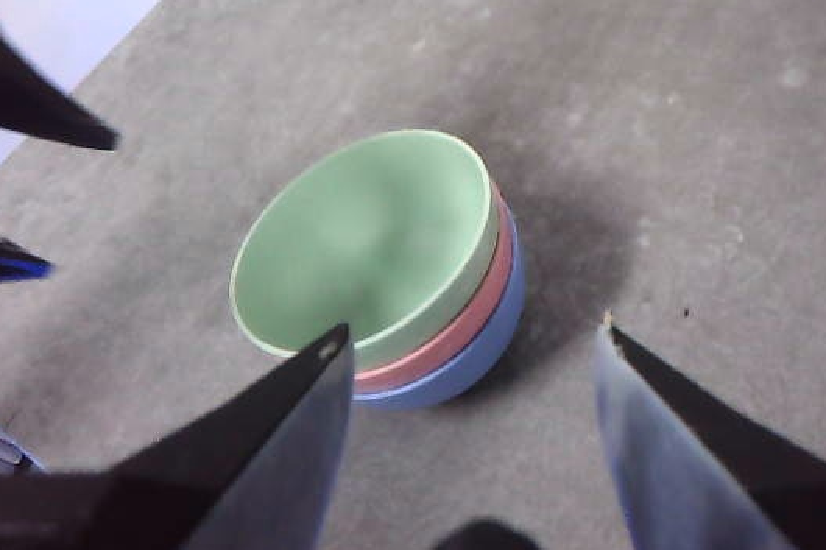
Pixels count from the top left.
Increasing the gripper's distance from the green bowl at [377, 239] requires a lateral move to the right.
As viewed by the camera, the gripper fingers sit, relative to the blue bowl at [454, 377], on the right.
The vertical direction in the picture that takes the green bowl at [377, 239] to the blue bowl at [454, 377] is down.
